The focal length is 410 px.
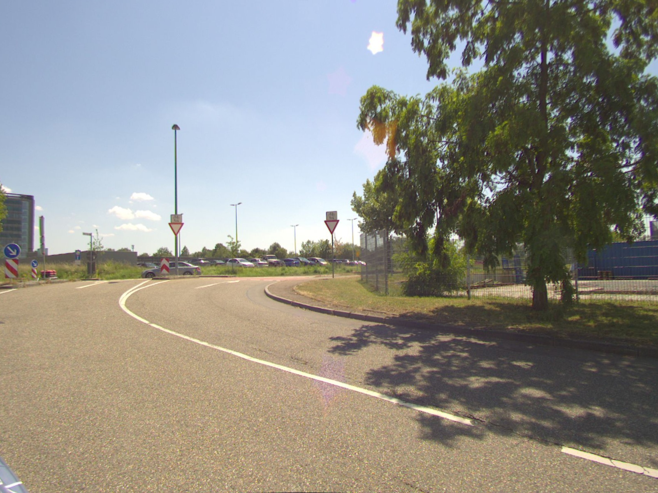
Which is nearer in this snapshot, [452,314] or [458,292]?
[452,314]

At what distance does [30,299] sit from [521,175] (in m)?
14.5

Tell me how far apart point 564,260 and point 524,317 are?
1927mm

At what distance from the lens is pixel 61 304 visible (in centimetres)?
1120

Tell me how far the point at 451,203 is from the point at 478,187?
2.02 feet

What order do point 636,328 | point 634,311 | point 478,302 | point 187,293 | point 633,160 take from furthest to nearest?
point 187,293, point 478,302, point 634,311, point 633,160, point 636,328

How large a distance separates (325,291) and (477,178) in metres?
7.05

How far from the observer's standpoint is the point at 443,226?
9.38m

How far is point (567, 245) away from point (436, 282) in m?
5.85

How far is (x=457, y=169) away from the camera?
8.91m

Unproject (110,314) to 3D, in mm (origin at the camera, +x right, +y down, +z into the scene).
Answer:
(-5135, 1549, 9362)

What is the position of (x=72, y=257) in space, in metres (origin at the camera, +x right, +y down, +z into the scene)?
(-30.19, 1.23, 46.59)

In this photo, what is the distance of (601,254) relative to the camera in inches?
269

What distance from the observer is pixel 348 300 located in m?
11.2

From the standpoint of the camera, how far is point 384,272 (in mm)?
13658

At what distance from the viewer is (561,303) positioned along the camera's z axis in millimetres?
8731

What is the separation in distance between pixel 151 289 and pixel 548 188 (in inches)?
552

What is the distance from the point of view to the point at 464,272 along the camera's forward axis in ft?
38.7

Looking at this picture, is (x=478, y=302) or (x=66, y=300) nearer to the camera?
(x=478, y=302)

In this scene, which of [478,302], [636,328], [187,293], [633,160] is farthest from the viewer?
[187,293]

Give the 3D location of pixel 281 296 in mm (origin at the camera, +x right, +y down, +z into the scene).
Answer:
(-1501, 1518, 12880)

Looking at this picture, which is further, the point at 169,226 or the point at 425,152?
the point at 169,226

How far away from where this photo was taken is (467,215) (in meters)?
9.37
